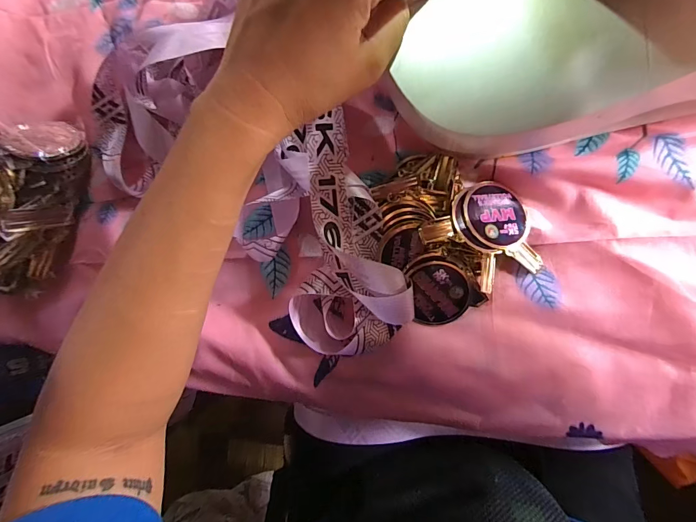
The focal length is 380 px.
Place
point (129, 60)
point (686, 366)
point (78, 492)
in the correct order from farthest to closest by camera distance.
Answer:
point (129, 60), point (686, 366), point (78, 492)

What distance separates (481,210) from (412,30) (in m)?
0.125

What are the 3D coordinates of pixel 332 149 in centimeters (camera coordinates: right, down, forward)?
(-1.1, -7.7, 26.4)

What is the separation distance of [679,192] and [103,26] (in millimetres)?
468

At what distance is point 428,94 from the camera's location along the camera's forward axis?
0.709 feet

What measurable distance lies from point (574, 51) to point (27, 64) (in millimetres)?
423

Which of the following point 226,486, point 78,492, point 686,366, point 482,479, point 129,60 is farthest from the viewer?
point 226,486

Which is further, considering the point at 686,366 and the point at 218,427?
the point at 218,427

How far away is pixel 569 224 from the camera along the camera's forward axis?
0.277m

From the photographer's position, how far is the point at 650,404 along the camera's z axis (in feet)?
0.856

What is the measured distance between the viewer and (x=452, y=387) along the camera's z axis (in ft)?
0.936

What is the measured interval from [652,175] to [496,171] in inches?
4.03

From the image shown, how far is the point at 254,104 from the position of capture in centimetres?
18.4

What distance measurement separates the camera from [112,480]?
0.199 metres

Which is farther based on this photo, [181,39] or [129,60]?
[129,60]

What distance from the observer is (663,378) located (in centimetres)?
25.9

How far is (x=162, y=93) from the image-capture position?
0.953ft

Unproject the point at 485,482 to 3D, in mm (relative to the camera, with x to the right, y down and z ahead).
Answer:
(123, 198, 346)

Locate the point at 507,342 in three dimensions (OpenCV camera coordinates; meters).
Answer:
(0.115, 0.059, 0.278)

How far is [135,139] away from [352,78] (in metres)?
0.192

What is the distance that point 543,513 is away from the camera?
33.3 centimetres

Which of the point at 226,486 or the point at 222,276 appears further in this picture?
the point at 226,486
